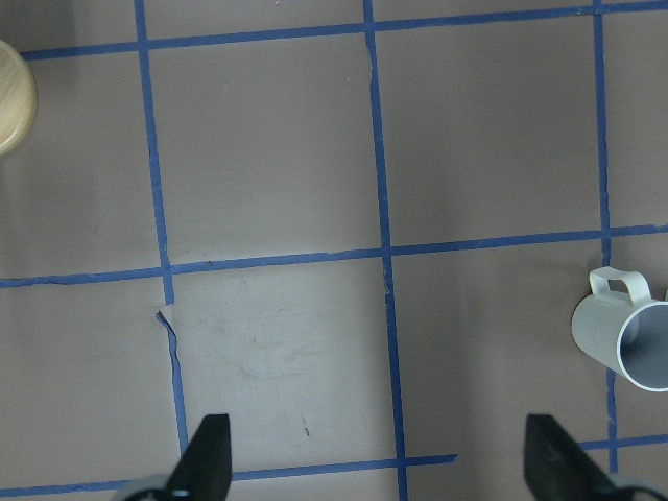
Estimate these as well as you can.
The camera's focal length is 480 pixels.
Relative to my gripper, is the cup at column 620, row 328 on the left or the right? -> right
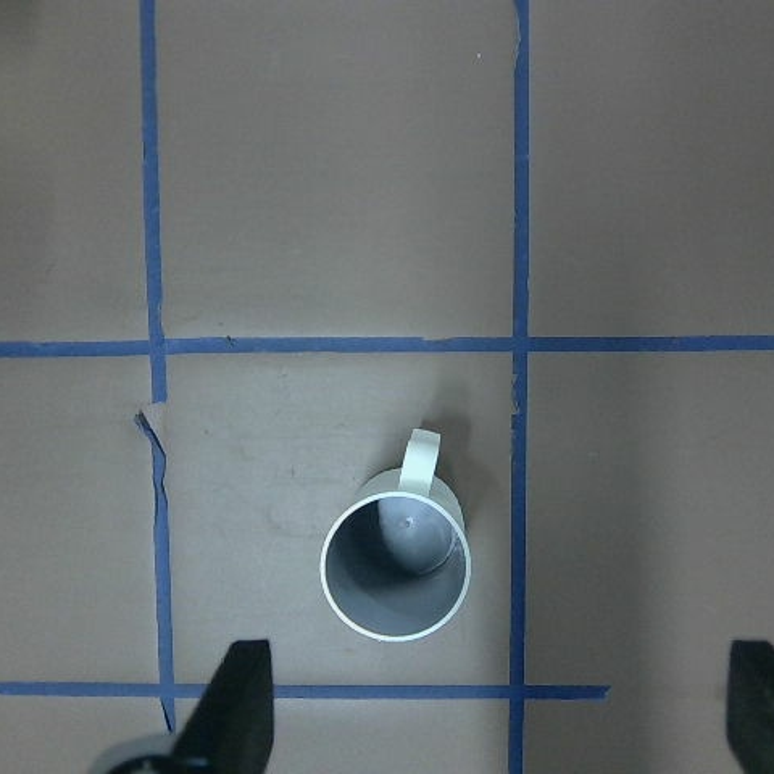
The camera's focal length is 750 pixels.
Relative to my gripper, is the cup at column 394, row 555 on the left or the right? -> left
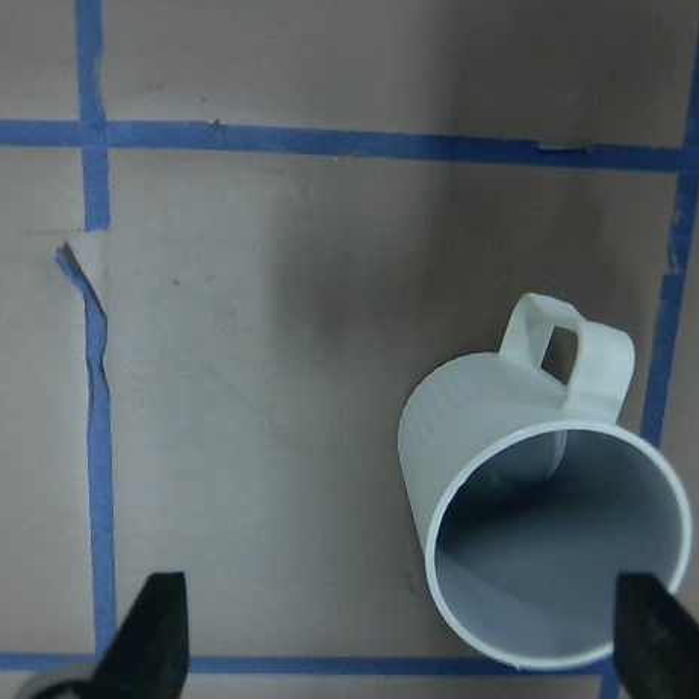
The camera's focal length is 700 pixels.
Relative to my gripper, is the cup on the left or the right? -> right
